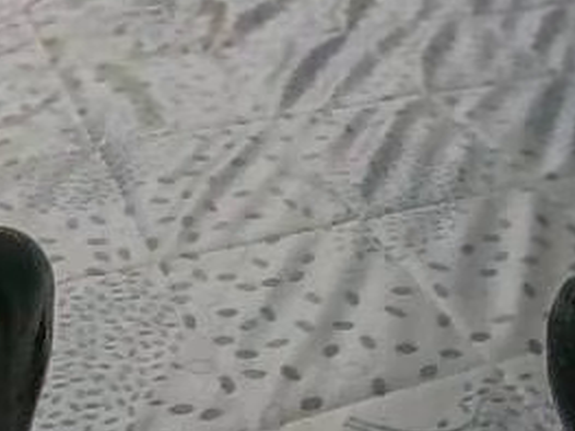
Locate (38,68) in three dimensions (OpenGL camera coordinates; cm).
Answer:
(-15.4, 9.0, -54.2)

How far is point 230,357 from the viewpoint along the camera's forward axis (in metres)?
0.344

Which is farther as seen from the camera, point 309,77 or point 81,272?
point 309,77

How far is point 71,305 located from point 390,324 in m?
0.132

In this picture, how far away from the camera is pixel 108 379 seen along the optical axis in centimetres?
33.1

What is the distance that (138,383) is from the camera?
1.082 feet

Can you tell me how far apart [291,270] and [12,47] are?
282 mm

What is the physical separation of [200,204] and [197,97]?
0.109 meters

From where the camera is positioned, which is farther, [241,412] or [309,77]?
[309,77]

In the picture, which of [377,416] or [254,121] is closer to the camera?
[377,416]

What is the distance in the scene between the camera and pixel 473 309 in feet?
1.233

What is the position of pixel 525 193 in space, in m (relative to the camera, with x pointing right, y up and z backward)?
(0.118, 0.011, -0.450)

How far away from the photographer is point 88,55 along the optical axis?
0.559 meters

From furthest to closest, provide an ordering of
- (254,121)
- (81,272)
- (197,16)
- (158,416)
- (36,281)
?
1. (197,16)
2. (254,121)
3. (81,272)
4. (158,416)
5. (36,281)

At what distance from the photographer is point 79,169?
1.477 feet

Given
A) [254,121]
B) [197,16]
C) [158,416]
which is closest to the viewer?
[158,416]

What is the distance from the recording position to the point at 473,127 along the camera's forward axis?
50.3 centimetres

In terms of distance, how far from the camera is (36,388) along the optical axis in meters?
0.104

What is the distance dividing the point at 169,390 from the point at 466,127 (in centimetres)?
25.3

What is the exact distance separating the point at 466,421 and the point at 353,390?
0.043 metres

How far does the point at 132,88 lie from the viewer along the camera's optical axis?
0.524m

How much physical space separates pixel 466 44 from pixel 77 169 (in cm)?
28.2

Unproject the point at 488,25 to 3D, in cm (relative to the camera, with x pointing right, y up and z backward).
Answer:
(13.8, 13.1, -62.5)
